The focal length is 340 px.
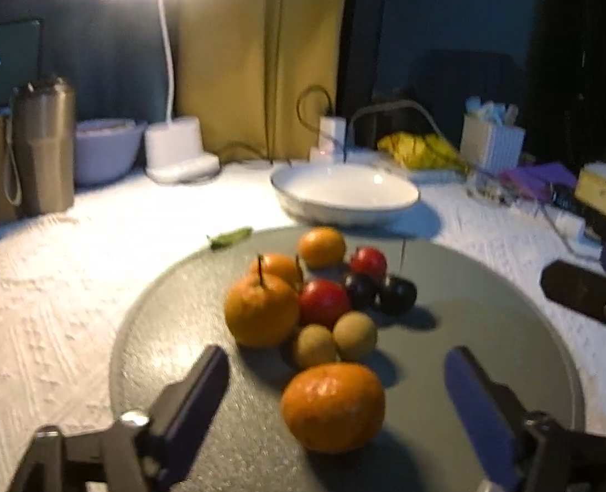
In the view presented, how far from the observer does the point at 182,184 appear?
1.471 ft

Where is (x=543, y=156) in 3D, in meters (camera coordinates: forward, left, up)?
(0.917, -0.814, 0.324)

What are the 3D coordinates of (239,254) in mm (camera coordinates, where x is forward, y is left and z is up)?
(287, 55, -7)

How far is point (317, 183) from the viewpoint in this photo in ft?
1.466

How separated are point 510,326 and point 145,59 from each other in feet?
1.820

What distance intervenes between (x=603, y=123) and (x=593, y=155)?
11.9 cm

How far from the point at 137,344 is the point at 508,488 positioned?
196mm

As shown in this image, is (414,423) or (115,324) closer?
(414,423)

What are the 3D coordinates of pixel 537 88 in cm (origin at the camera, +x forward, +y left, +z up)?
(77.2, -70.0, 50.2)

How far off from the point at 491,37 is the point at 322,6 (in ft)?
1.694

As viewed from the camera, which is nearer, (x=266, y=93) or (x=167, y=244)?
(x=167, y=244)

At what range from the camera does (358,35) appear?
1.804ft

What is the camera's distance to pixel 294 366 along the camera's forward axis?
0.176 metres

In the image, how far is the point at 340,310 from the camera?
0.657 feet

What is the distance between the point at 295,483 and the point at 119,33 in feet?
2.021

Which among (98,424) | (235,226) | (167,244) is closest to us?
(98,424)

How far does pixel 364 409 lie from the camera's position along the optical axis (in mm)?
115

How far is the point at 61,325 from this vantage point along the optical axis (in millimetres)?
186

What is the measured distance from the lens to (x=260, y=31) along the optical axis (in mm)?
435

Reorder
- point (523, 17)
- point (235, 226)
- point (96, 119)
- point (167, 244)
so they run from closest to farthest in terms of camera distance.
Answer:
point (167, 244)
point (235, 226)
point (96, 119)
point (523, 17)

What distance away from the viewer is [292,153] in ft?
1.926

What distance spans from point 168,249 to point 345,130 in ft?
1.341

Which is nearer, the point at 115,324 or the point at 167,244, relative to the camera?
the point at 115,324
